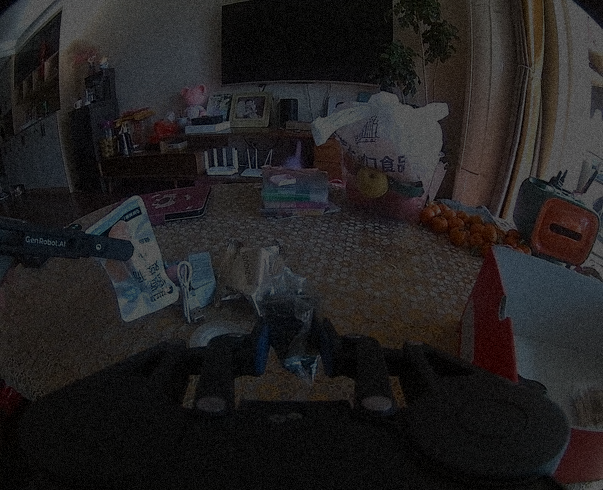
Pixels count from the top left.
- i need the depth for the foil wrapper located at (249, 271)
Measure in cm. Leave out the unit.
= 32.4
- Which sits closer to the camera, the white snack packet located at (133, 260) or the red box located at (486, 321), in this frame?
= red box
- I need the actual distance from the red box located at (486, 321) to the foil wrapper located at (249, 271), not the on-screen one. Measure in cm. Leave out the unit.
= 25.7
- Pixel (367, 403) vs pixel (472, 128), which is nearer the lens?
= pixel (367, 403)
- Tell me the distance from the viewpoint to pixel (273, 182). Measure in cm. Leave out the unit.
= 56.7
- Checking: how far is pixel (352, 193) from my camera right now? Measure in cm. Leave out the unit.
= 58.3
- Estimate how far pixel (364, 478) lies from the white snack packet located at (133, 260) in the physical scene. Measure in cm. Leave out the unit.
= 26.2
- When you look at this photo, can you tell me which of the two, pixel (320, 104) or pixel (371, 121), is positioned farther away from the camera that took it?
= pixel (320, 104)
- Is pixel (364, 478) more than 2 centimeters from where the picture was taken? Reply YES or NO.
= YES.
